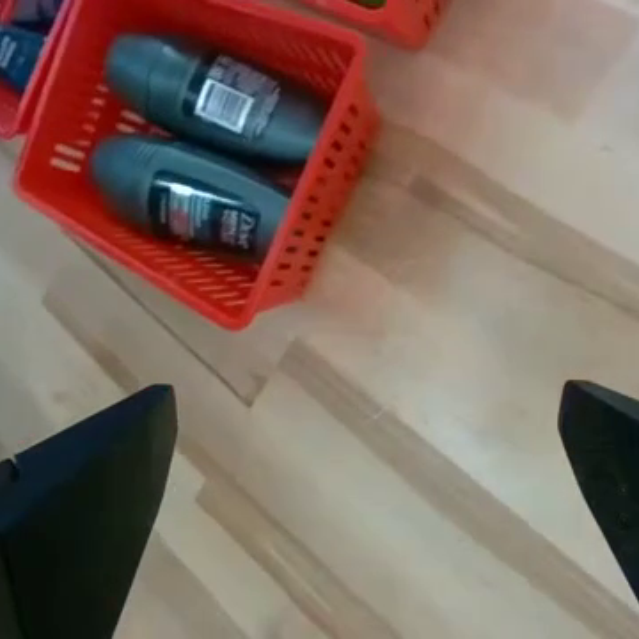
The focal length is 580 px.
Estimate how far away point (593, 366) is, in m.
0.209
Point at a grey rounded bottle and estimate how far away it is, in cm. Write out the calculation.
Position in the image: (197, 91)
Edges: (196, 142), (227, 55)
Size in the image = sqrt((227 - 196)^2 + (142 - 55)^2) = 92 px
Actual size ≈ 3.9 cm
Distance from the camera = focal length * actual size / size in the image = 580 * 3.9 / 92 = 24.6 cm
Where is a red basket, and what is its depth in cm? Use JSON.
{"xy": [307, 50], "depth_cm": 21.9}
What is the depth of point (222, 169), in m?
0.245
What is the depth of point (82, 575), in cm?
7.3
